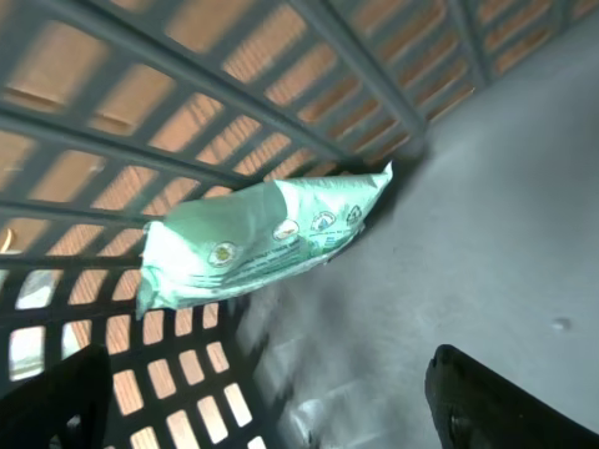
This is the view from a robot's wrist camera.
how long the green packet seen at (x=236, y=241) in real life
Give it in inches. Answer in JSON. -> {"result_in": 4.5}
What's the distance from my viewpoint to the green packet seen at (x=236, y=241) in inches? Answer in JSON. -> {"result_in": 6.7}
